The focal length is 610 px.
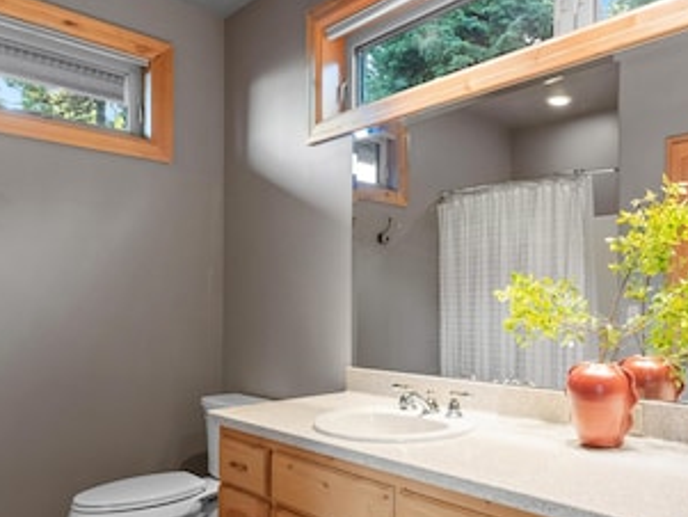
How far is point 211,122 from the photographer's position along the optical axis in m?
3.36

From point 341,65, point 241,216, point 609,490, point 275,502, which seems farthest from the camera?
point 241,216

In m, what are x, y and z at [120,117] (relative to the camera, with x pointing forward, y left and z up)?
(3.22, 0.96, 0.63)

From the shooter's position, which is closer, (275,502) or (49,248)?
(275,502)

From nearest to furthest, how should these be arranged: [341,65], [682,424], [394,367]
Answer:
[682,424], [394,367], [341,65]

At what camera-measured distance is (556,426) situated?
1.58 m

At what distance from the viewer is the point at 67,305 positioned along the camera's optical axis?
293 centimetres

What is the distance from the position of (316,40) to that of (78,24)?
102 centimetres

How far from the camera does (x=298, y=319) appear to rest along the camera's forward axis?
110 inches

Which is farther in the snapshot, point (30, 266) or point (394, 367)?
point (30, 266)

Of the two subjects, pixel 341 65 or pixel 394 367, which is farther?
pixel 341 65

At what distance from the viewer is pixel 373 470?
1.41m

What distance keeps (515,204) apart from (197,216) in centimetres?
188

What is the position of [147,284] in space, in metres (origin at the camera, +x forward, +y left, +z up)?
(3.12, 0.84, -0.14)

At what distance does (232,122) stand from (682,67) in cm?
234

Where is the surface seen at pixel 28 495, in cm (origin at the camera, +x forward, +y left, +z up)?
(281, 122, -98)

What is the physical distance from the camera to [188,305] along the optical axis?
322 centimetres

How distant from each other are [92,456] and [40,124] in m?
1.40

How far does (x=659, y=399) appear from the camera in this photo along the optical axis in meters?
1.35

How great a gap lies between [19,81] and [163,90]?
1.77ft

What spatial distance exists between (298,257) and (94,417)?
3.67 ft

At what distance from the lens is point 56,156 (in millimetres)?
2957

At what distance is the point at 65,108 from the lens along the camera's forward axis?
306 cm
